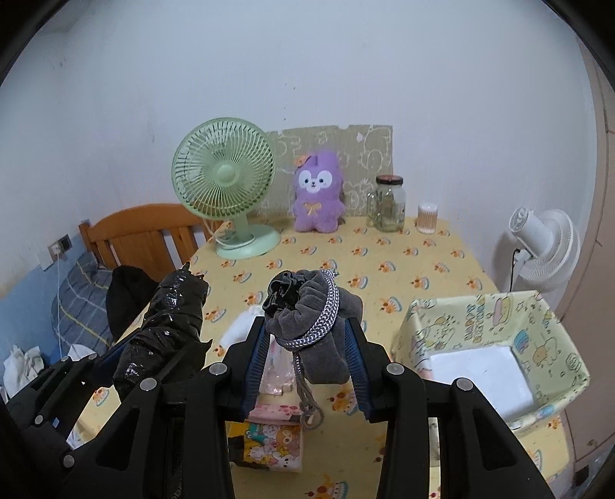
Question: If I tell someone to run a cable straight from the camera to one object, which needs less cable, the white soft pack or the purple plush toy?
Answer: The white soft pack.

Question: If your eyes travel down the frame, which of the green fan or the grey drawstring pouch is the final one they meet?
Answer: The grey drawstring pouch.

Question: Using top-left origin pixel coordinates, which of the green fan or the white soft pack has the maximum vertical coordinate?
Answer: The white soft pack.

